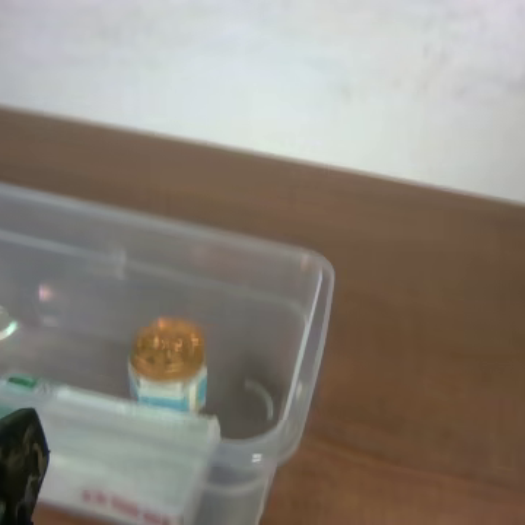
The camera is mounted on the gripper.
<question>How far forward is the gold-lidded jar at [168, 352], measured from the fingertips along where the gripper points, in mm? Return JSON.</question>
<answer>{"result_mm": 136}</answer>
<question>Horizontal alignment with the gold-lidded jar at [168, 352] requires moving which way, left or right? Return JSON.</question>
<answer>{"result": "left"}</answer>
